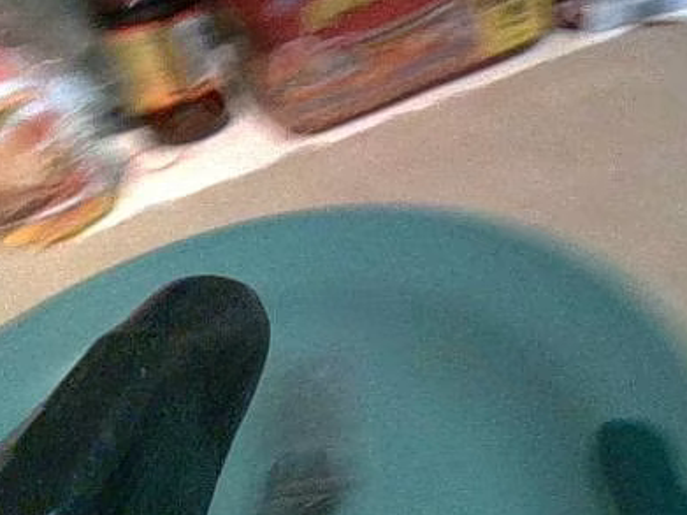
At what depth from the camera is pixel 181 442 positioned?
7.7 centimetres

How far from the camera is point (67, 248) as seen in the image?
0.343 metres

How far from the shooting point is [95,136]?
1.048 ft

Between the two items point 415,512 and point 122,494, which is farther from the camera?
point 415,512

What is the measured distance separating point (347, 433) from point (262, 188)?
0.182m

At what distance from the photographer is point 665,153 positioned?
0.274 m

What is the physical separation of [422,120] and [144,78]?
140 mm

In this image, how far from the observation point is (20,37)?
32.0 cm

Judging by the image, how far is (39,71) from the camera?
0.321 metres

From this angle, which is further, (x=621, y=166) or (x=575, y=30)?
(x=575, y=30)

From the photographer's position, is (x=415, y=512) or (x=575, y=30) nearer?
(x=415, y=512)

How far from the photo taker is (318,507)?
17.1 centimetres

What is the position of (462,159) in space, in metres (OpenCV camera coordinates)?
(0.054, -0.044, 0.315)

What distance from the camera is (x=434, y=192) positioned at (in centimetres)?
30.0

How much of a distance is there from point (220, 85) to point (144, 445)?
0.330 metres

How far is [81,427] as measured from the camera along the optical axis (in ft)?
0.221

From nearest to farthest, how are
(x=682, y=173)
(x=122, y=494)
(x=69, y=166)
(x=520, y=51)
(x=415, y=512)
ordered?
(x=122, y=494), (x=415, y=512), (x=682, y=173), (x=69, y=166), (x=520, y=51)

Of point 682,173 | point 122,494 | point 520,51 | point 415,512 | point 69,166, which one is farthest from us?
point 520,51

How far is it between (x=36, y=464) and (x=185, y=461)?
0.017 metres

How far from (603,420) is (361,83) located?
0.240 m

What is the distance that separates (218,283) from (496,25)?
0.984 feet

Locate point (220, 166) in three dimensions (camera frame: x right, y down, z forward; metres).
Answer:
(-0.061, -0.046, 0.369)

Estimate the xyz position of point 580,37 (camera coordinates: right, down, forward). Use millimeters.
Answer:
(130, -120, 377)
